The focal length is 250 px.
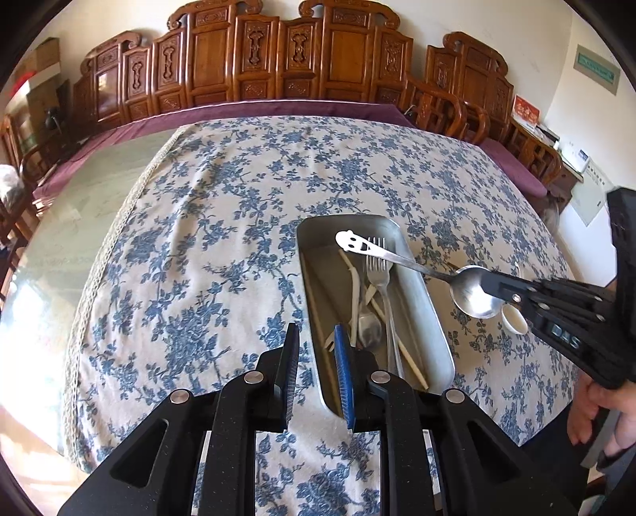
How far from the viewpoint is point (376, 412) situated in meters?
0.06

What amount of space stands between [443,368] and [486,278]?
9.3 cm

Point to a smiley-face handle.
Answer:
[398,260]

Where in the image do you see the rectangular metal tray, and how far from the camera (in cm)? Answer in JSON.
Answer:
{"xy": [433, 318], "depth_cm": 21.2}

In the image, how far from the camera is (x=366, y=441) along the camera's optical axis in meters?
0.18

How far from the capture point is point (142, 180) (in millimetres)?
376

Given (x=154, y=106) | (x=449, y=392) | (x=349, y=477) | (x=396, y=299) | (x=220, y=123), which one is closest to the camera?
(x=449, y=392)

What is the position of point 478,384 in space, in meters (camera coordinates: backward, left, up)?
(-0.218, -0.189, -0.135)

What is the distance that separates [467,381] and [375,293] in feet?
0.51

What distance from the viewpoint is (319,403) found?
0.670 ft

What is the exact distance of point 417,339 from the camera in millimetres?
244

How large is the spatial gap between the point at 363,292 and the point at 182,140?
55.4cm

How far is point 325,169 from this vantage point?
1.381 feet

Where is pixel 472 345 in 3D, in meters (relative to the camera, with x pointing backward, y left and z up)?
(-0.248, -0.192, -0.094)

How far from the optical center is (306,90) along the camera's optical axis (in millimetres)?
994

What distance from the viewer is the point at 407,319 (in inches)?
10.27

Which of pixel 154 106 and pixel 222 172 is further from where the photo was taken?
pixel 154 106

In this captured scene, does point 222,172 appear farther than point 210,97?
No

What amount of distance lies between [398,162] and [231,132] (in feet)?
1.26
